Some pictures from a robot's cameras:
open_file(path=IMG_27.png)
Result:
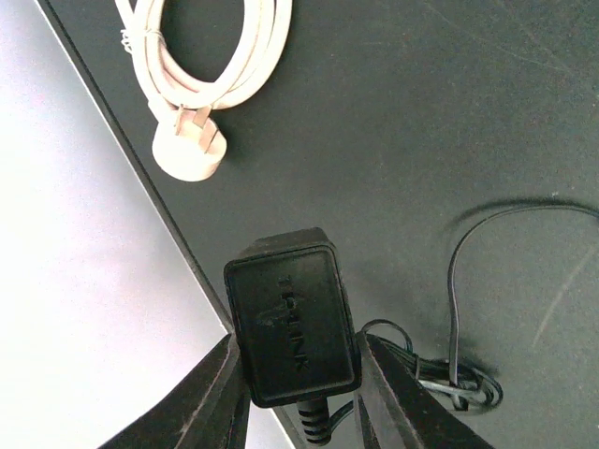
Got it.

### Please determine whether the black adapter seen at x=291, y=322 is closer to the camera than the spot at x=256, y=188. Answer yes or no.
yes

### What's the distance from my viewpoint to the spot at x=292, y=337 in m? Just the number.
0.082

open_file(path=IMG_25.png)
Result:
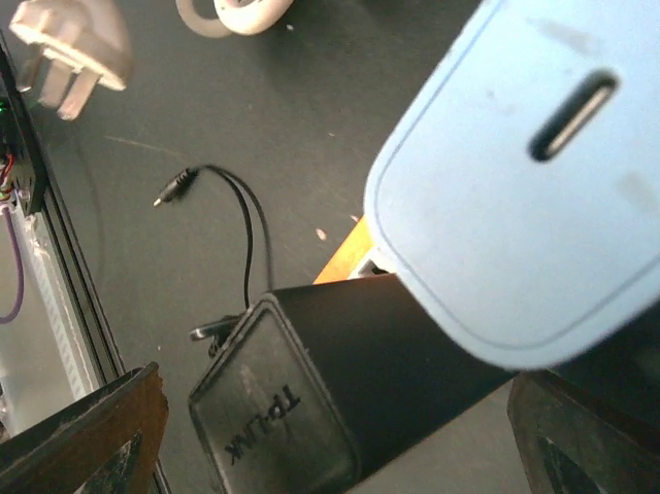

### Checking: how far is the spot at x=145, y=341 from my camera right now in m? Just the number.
0.271

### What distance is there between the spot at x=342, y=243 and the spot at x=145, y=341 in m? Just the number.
0.191

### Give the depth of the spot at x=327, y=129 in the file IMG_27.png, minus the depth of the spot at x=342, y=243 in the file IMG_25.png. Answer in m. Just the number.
0.036

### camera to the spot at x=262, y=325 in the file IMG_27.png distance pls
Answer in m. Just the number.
0.082

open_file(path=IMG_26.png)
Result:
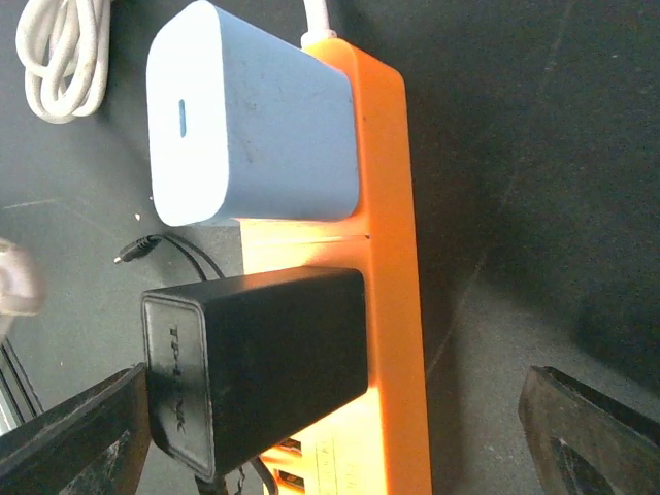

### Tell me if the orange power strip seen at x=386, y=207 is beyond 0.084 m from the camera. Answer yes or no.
yes

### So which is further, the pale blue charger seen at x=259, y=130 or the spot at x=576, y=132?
spot at x=576, y=132

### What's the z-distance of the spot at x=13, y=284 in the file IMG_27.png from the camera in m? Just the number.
0.241

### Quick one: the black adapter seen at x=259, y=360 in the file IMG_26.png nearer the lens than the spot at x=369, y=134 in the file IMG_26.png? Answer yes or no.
yes

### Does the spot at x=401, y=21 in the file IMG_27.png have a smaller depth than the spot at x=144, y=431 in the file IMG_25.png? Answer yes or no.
no

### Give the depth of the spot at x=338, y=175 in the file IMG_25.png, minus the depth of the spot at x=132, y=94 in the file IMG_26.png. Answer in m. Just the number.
-0.076

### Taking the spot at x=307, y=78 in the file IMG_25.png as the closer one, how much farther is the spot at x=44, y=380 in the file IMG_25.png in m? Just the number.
0.316

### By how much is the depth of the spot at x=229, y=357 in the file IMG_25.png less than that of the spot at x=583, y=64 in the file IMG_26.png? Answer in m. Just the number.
0.022

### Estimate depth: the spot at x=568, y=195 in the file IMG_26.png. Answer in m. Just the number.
0.106

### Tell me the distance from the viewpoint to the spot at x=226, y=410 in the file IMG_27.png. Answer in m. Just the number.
0.076

